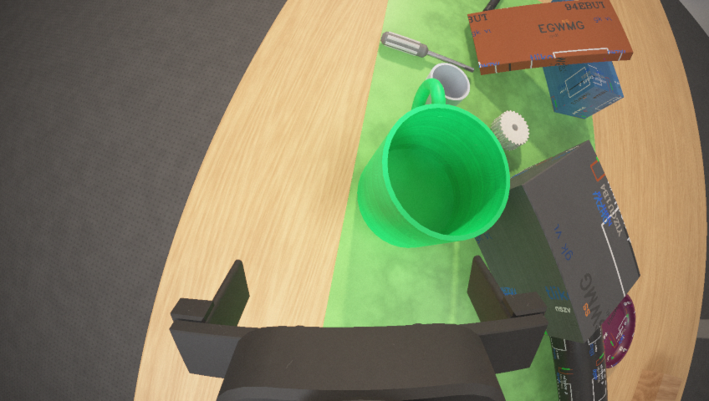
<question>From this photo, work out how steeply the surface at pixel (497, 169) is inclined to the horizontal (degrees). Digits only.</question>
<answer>90</answer>
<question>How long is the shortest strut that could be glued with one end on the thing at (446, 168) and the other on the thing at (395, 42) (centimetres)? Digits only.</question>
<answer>6.5</answer>
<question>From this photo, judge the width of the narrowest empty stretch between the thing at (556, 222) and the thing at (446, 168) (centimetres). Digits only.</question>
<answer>0.5</answer>
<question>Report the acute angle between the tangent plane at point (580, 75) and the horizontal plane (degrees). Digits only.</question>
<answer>90</answer>
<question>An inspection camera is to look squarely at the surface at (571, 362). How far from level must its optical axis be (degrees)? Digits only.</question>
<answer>29</answer>
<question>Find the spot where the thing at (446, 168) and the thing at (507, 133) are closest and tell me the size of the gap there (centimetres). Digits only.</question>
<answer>6.4</answer>
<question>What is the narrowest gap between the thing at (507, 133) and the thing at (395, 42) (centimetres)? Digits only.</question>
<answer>5.1</answer>
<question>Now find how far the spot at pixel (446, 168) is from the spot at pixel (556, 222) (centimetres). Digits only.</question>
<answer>10.6</answer>
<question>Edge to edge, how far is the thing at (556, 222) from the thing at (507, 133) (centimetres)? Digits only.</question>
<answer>2.2</answer>
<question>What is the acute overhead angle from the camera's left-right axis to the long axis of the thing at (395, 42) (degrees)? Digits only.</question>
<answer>14</answer>
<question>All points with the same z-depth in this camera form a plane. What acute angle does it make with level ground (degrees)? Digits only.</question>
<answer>14</answer>
